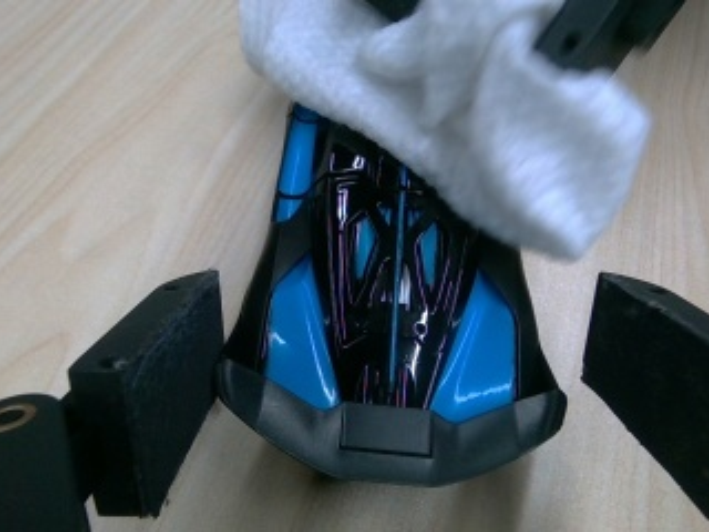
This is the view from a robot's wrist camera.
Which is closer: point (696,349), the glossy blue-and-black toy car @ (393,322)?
Point (696,349) is the nearer one.

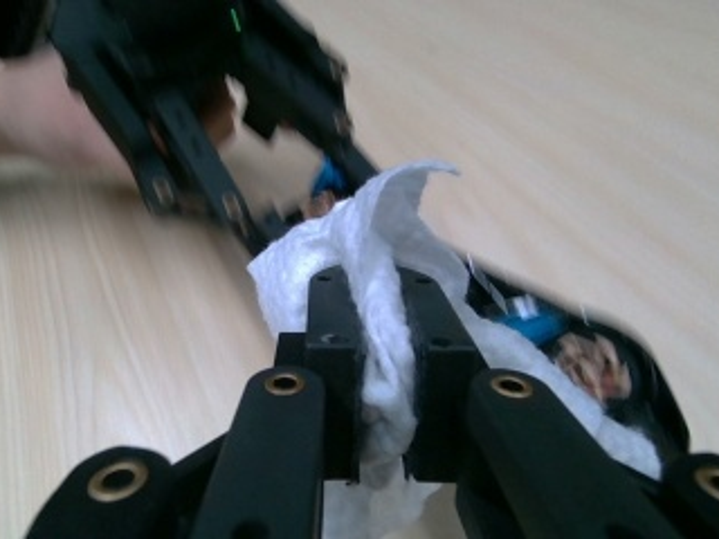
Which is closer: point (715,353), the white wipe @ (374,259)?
The white wipe @ (374,259) is the nearer one.

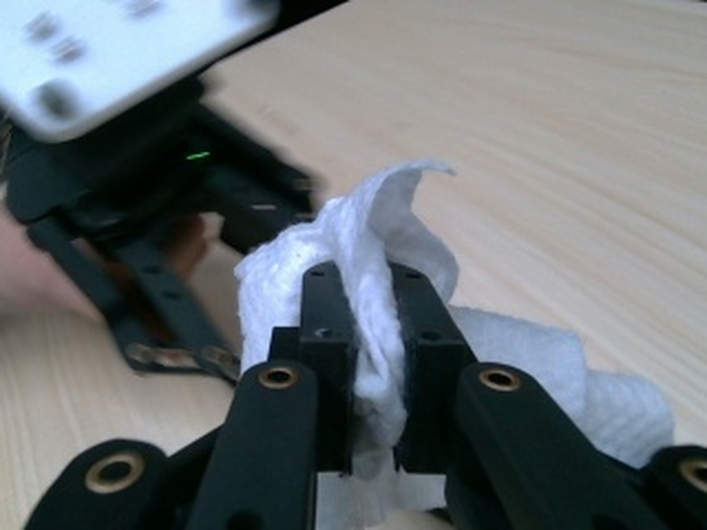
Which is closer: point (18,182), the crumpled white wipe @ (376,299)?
The crumpled white wipe @ (376,299) is the nearer one.

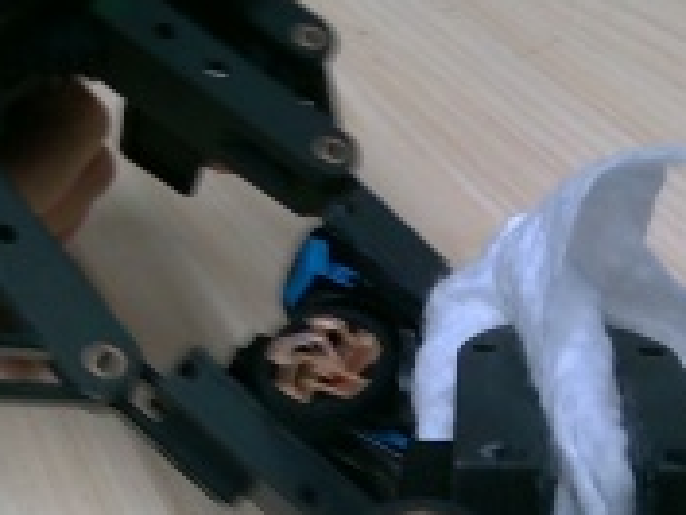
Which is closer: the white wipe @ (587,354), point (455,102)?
The white wipe @ (587,354) is the nearer one.

